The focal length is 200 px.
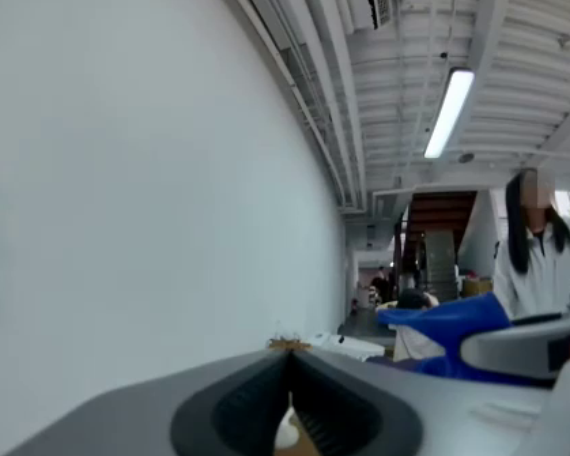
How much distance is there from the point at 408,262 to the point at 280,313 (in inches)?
157.79

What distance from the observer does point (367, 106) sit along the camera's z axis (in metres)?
1.900

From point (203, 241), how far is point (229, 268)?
178mm

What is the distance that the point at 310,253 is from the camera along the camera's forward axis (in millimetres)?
1876

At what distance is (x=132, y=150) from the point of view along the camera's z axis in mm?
460

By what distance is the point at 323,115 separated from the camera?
1.836 meters

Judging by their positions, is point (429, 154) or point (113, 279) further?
point (429, 154)

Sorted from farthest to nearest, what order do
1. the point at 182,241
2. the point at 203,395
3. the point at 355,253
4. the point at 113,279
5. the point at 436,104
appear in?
the point at 355,253 → the point at 436,104 → the point at 182,241 → the point at 113,279 → the point at 203,395

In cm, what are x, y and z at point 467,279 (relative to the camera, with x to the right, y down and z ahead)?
(290.8, 76.0, 256.1)

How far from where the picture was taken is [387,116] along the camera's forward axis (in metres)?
1.975

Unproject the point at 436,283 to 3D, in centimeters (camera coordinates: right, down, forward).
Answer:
(234.0, 82.0, 267.2)

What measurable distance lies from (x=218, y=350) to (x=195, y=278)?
0.310m

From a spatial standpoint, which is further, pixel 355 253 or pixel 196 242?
pixel 355 253

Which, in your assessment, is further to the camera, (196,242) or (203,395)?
(196,242)

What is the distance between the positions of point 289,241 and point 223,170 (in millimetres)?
729

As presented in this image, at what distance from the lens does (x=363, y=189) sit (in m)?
3.000

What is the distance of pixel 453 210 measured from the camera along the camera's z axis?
3222 millimetres

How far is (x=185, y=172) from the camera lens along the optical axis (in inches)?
24.97

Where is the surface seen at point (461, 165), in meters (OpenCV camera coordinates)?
(2.704, -1.016, 2.545)

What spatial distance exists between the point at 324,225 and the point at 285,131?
4.192ft

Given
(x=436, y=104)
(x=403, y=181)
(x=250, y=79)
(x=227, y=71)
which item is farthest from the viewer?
(x=403, y=181)

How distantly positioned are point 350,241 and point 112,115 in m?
4.710

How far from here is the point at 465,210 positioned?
314.3cm
